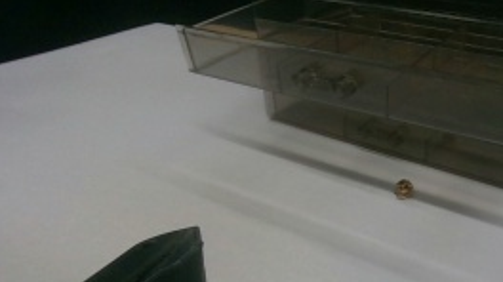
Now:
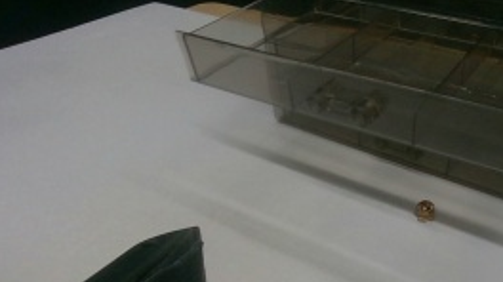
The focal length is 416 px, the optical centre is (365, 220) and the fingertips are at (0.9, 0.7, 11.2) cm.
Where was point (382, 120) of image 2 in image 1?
[358, 94]
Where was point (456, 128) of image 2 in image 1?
[423, 97]
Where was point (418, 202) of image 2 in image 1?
[398, 181]
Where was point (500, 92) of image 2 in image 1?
[467, 75]
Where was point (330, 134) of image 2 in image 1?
[318, 128]
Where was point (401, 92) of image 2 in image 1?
[375, 69]
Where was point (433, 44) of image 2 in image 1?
[408, 42]
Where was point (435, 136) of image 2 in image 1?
[406, 107]
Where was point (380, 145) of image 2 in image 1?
[362, 135]
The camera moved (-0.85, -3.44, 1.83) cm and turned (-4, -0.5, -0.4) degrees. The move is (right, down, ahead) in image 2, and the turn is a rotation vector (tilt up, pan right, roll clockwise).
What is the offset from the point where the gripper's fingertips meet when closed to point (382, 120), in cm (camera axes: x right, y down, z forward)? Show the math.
In image 1: (358, 94)
Lens distortion: small
Without the rotation = (358, 94) rotated by (4, 0.5, 0.4) degrees = (363, 62)
Disparity in y = 62 - 120 = -58 px
Pixels from centre = 62 - 220 = -158 px
Depth = (focal length · move down - pixels from centre · move ahead) / disparity = (416 · (-3.44) - (-158) · 1.83) / (-58) = (-1431.04 - (-289.14)) / (-58) = -1141.9 / (-58) = 19.7 cm
Right of the camera = (x - centre x) · depth / focal length = (382 - 365) · 19.7 / 416 = 0.8 cm
Down from the camera = (y - centre y) · depth / focal length = (120 - 220) · 19.7 / 416 = -4.7 cm
From the fingertips = (right, down, depth) - fingertips = (0.8, -4.7, 19.7) - (0.9, 0.7, 11.2) = (-0.1, -5.4, 8.5) cm
Is that point where the fingertips would close? no
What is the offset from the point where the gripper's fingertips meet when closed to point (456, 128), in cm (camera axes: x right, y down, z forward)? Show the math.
In image 1: (423, 97)
Lens distortion: small
Without the rotation = (423, 97) rotated by (4, 0.5, 0.4) degrees = (429, 65)
Disparity in y = 65 - 128 = -63 px
Pixels from centre = 65 - 220 = -155 px
Depth = (focal length · move down - pixels from centre · move ahead) / disparity = (416 · (-3.44) - (-155) · 1.83) / (-63) = (-1431.04 - (-283.65)) / (-63) = -1147.39 / (-63) = 18.2 cm
Right of the camera = (x - centre x) · depth / focal length = (456 - 365) · 18.2 / 416 = 4.0 cm
Down from the camera = (y - centre y) · depth / focal length = (128 - 220) · 18.2 / 416 = -4.0 cm
From the fingertips = (right, down, depth) - fingertips = (4.0, -4.0, 18.2) - (0.9, 0.7, 11.2) = (3.1, -4.7, 7.0) cm
Is that point where the fingertips would close? no
